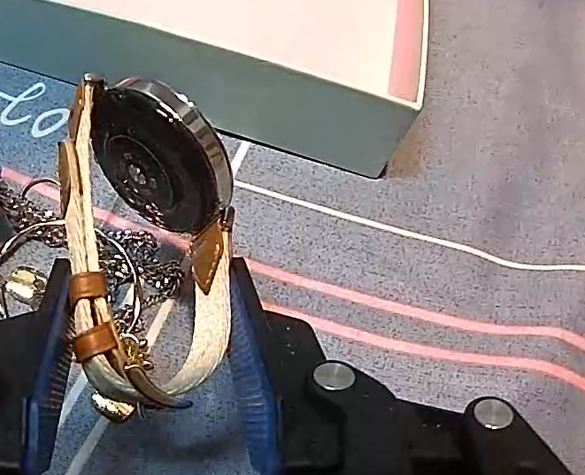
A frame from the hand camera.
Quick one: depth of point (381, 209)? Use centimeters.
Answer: 21.7 centimeters
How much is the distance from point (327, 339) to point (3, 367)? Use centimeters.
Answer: 12.8 centimeters
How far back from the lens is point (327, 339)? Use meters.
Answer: 0.190 meters
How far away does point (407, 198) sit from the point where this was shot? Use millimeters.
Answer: 221 millimeters
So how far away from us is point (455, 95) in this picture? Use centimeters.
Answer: 24.9 centimeters
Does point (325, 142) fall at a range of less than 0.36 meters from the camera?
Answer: Yes
